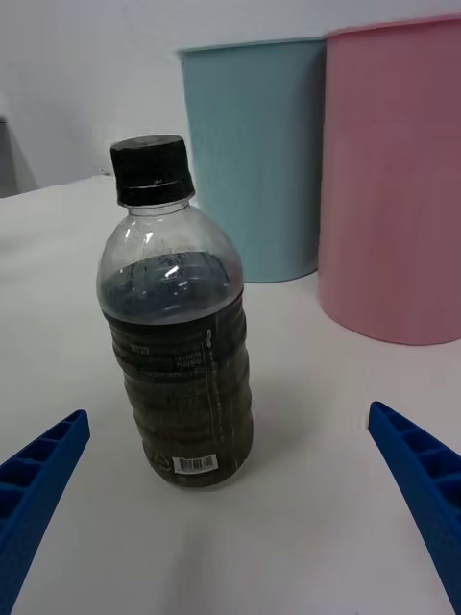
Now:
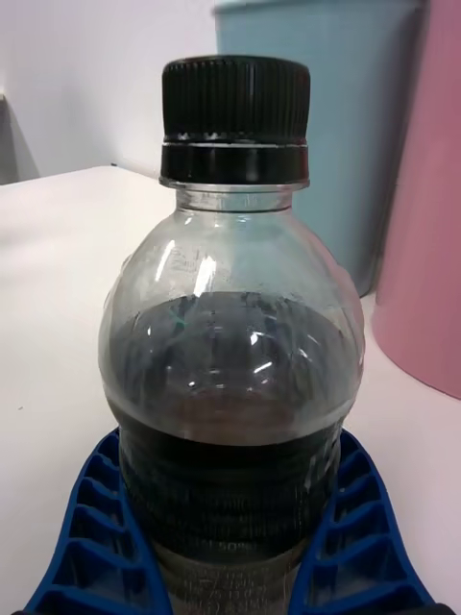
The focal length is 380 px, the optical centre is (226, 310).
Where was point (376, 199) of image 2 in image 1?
[312, 192]
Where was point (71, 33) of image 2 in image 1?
[65, 57]
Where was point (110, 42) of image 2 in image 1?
[100, 65]
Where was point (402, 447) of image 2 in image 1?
[326, 373]
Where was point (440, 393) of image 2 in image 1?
[362, 338]
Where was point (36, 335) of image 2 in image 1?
[47, 312]
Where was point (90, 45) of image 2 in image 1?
[82, 68]
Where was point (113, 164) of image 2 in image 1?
[106, 173]
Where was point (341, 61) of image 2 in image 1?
[272, 89]
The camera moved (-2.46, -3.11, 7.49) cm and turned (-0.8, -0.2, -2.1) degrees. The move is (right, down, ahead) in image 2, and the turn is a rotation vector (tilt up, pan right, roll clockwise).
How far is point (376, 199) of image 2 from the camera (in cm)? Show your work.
In image 1: (312, 192)
Lens distortion: small
Without the rotation = (312, 192) rotated by (0.8, 0.2, 2.1) degrees = (318, 189)
Disparity in x = 318 - 376 = -58 px
Pixels from centre = 318 - 226 = 92 px
Depth = (focal length * move right - pixels from centre * move ahead) / disparity = (380 * (-2.46) - 92 * 7.49) / (-58) = (-934.8 - 689.08) / (-58) = -1623.88 / (-58) = 28.0 cm
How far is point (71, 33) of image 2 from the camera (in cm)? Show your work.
In image 1: (65, 57)
Lens distortion: too large to triangulate
Depth: about 73.6 cm
